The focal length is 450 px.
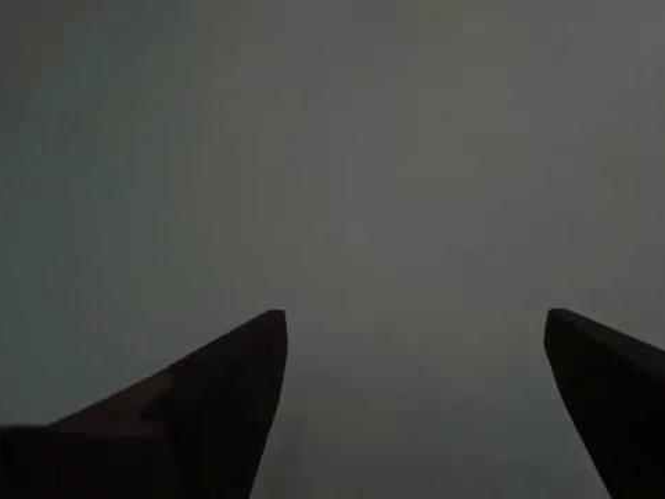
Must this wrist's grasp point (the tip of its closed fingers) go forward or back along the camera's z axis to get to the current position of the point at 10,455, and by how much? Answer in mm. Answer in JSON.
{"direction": "back", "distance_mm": 68}

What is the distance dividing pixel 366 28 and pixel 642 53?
0.462 ft

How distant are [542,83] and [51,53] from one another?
0.224m

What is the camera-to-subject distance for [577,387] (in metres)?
0.088

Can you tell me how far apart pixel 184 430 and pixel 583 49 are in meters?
0.243

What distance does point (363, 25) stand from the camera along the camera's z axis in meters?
0.219

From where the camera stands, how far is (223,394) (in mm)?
75

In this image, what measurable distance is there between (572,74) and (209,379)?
8.49 inches

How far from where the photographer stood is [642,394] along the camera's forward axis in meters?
0.068

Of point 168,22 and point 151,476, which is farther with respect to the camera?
point 168,22

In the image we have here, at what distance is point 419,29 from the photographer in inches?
8.59

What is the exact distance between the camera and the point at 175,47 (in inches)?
8.44

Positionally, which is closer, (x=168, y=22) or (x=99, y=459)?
(x=99, y=459)

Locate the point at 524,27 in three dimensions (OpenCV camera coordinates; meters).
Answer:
(0.098, -0.113, 0.219)

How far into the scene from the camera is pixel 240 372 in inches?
3.20

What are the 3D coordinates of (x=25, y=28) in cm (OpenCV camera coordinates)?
(-14.1, -10.2, 22.2)

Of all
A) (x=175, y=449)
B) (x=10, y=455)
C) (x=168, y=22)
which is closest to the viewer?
(x=10, y=455)

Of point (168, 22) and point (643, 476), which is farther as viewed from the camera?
point (168, 22)

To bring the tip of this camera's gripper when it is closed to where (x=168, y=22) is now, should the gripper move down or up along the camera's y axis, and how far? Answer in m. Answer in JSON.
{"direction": "up", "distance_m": 0.127}

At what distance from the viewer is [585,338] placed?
8.5 cm

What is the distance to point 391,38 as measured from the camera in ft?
0.709

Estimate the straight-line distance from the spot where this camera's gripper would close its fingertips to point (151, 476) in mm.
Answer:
67

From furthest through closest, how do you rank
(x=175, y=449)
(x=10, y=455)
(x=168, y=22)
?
(x=168, y=22) > (x=175, y=449) > (x=10, y=455)

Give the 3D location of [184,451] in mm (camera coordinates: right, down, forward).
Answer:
(-20, 28, 65)

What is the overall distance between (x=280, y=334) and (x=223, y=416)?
0.093 feet

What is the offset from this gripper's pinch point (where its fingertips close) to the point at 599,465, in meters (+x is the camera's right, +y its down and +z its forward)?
(0.031, 0.022, -0.026)

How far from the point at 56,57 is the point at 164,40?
46 mm
